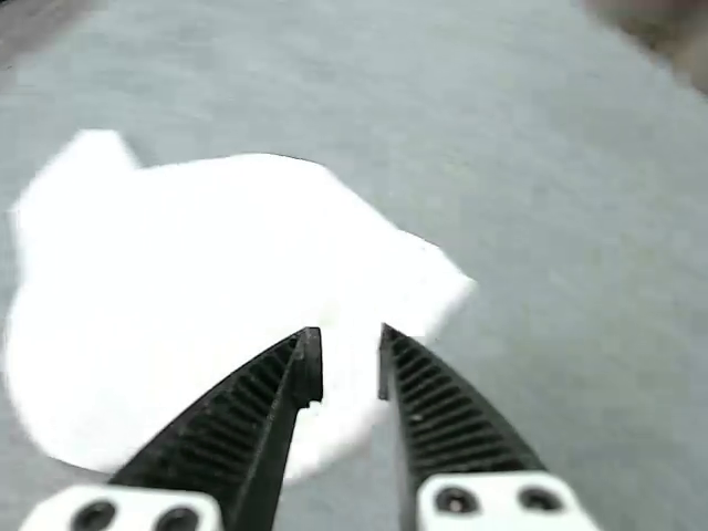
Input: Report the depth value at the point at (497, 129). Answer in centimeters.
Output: 29
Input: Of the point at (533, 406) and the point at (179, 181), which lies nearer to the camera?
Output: point at (533, 406)
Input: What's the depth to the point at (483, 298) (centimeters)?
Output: 27
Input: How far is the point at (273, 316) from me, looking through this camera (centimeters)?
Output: 28
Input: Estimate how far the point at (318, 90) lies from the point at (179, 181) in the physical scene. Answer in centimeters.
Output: 10
